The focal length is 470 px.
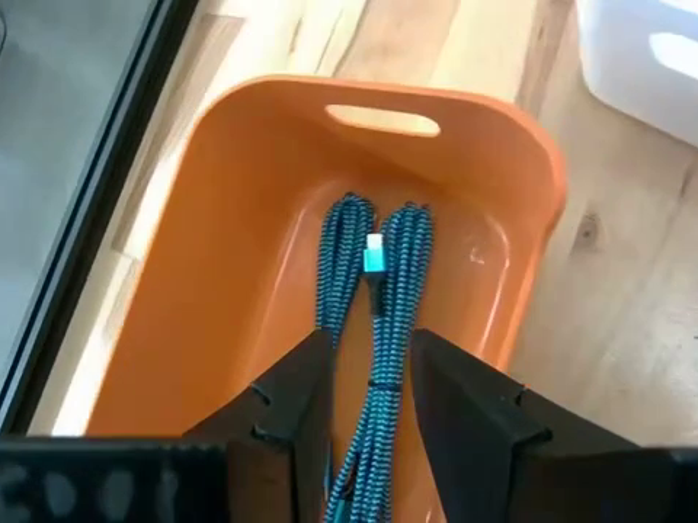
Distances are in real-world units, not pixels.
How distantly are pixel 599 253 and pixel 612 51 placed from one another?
0.08 m

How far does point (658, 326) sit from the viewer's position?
0.19m

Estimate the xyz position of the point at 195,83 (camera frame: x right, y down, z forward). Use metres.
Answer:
(-0.102, -0.118, 0.307)

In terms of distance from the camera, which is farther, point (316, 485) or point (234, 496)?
point (316, 485)

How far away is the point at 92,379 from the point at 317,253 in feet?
0.57

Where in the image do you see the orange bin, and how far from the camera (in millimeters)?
(249,291), 242 millimeters

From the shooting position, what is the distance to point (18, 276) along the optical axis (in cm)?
166.7

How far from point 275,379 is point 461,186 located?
15.5 centimetres

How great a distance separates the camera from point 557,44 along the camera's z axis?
0.738 feet

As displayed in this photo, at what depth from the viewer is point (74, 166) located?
1.67 metres

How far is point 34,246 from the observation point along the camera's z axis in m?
1.67

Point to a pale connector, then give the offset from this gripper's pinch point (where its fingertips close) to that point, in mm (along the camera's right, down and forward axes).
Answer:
(374, 254), offset (6, -23, 101)

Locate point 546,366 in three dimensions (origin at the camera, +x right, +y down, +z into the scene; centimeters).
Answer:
(8.2, 4.4, 20.0)

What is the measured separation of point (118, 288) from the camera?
0.974 ft

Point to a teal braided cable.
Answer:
(375, 314)

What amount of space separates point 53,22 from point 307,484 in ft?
7.93

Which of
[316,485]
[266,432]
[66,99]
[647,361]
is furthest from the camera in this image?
[66,99]

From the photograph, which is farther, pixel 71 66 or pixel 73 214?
pixel 71 66

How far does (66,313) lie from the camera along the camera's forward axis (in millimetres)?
303

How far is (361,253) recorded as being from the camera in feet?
0.74
